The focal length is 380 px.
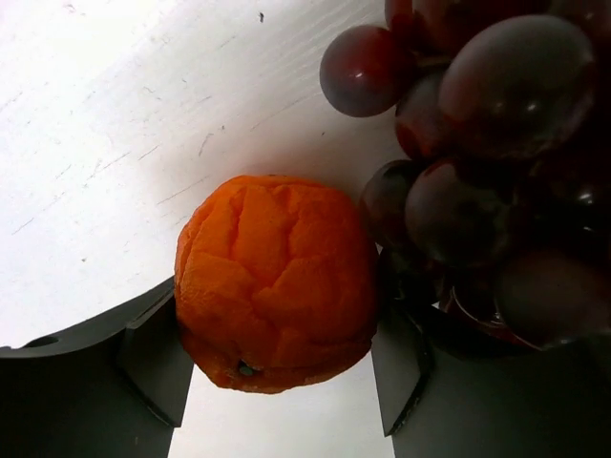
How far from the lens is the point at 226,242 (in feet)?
0.327

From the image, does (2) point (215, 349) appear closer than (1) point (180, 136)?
Yes

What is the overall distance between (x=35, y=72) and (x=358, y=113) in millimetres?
108

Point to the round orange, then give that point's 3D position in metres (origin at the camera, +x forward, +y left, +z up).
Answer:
(278,282), at (0.094, 0.005, -0.013)

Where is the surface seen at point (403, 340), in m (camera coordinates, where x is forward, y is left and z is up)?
(0.077, -0.022, -0.022)

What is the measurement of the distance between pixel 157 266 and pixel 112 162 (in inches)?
2.18

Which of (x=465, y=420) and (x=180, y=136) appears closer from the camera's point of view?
(x=465, y=420)

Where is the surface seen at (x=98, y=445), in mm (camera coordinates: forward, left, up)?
(67, 36, -39)

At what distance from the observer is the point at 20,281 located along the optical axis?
204 mm

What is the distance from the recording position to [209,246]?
10.0cm

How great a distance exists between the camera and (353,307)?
9.6cm

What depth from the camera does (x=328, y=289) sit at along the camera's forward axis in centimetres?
9.5

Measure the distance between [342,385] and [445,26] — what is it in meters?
0.197

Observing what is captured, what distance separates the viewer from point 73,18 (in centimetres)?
10.8

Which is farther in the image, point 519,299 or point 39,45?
point 39,45

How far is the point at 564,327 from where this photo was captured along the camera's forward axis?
0.062m

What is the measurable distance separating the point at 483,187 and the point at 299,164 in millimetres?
72

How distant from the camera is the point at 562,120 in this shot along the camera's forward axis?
54mm
